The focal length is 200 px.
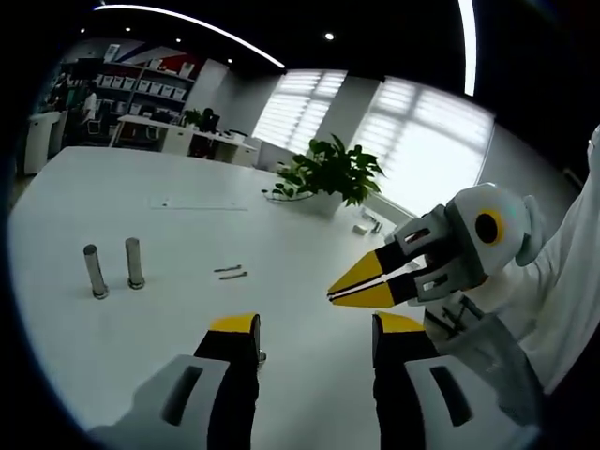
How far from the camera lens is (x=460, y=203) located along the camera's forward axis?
13.0 centimetres

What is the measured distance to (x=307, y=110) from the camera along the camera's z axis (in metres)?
3.25

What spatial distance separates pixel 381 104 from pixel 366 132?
21.26 inches

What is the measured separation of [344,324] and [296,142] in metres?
3.54

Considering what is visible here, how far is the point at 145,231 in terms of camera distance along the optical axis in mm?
263

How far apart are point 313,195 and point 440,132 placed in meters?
2.27

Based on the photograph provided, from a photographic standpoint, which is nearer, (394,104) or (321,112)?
(394,104)

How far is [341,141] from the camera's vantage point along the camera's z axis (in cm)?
273.8

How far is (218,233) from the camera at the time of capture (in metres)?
0.38

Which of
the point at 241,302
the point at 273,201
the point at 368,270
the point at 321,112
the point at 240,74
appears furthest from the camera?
the point at 240,74

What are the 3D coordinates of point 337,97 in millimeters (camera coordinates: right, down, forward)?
(433, -2181, 2760)

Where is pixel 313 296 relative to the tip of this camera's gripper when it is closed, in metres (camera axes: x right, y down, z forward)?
(-0.001, 0.066, 0.224)

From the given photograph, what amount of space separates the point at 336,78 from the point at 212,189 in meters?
3.59

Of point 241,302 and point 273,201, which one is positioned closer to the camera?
point 241,302

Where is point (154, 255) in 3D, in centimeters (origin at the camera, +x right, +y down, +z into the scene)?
(-24.7, 4.4, 23.3)

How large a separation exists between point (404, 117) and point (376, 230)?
2.13 m

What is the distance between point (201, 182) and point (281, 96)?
4.18 metres

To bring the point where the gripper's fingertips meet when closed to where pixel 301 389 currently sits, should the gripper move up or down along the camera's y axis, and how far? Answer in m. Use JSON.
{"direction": "down", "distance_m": 0.123}

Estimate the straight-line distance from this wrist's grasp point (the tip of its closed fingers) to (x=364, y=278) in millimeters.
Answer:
50

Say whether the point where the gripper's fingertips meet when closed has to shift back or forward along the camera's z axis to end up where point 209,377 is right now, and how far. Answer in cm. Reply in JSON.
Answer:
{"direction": "back", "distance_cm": 6.8}

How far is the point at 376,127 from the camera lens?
2.46m

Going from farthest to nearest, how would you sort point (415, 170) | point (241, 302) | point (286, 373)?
point (415, 170)
point (241, 302)
point (286, 373)

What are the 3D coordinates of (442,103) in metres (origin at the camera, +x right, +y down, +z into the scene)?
(1.778, -1.694, 1.857)

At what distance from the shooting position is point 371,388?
0.623 feet

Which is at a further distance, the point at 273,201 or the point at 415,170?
the point at 415,170

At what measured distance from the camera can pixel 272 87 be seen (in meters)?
3.84

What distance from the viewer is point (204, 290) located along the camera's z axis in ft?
0.78
